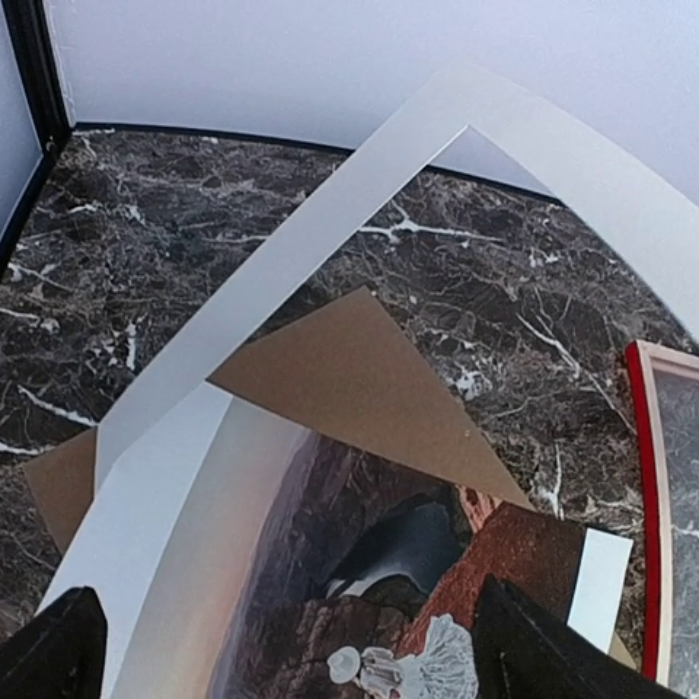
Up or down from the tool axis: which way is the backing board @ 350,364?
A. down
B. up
A
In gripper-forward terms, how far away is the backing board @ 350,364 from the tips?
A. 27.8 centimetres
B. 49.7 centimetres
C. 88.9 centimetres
A
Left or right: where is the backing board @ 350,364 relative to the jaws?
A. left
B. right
B
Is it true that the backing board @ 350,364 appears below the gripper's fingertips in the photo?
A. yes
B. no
B
